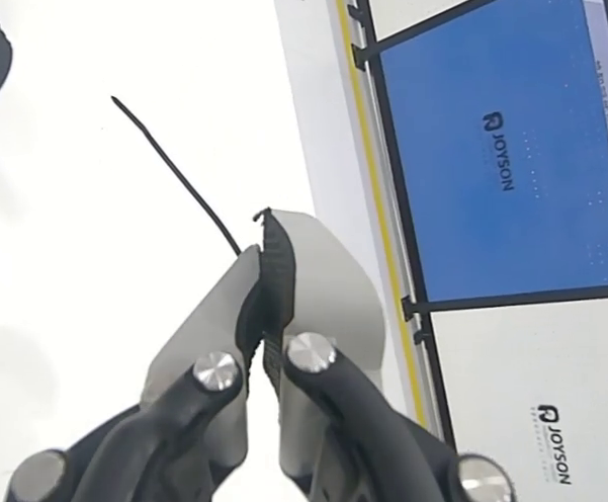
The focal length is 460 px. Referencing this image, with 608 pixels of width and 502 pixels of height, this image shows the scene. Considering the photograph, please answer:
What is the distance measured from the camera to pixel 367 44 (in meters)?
2.073

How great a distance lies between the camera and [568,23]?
1.649 m

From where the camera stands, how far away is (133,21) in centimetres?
34.3

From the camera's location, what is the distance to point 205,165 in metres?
0.391

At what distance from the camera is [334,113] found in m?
1.763

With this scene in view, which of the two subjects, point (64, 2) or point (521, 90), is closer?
point (64, 2)

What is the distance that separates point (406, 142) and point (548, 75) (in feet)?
1.948

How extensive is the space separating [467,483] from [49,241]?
284 mm

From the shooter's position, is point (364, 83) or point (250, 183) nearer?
point (250, 183)

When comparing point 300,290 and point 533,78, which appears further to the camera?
point 533,78

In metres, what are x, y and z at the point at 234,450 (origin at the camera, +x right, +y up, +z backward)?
(-0.014, -0.039, -0.089)

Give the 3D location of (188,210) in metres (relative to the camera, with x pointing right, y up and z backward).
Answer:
(-0.096, 0.034, -0.372)

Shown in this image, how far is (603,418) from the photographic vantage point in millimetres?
1504

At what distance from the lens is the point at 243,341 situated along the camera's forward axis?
0.339 ft

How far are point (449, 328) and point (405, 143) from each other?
830 millimetres

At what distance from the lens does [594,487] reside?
150.0cm

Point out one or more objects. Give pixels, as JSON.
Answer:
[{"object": "zip tie", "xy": [174, 169]}]

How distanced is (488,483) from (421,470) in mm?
11
